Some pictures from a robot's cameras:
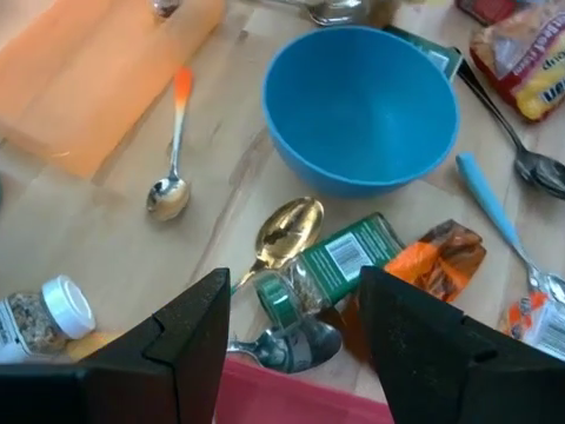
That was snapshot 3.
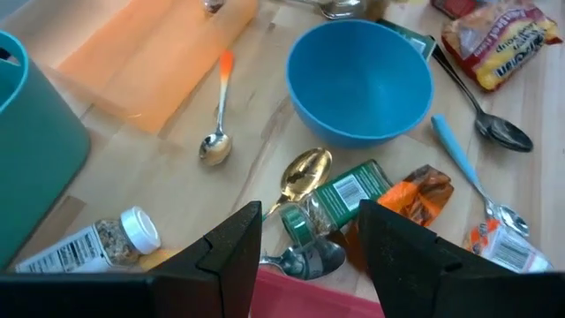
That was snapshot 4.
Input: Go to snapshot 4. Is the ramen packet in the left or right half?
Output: right
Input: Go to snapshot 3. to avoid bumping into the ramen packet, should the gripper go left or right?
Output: left
